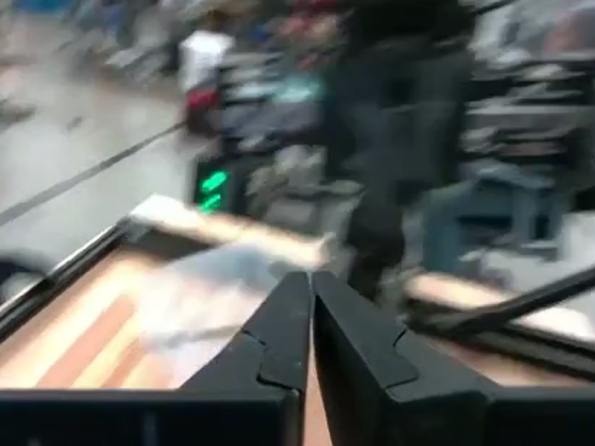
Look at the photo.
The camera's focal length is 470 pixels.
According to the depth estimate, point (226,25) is 4.97 metres from the camera.
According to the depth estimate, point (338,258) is 0.74 metres from the camera.
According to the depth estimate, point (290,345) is 0.07 metres from the camera.
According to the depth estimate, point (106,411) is 0.03 metres from the camera.
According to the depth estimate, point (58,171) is 2.98 metres from the camera.
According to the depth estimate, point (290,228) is 2.56 metres from the camera.
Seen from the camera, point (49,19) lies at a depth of 4.97 metres.
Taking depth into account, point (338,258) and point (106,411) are 0.71 metres apart.
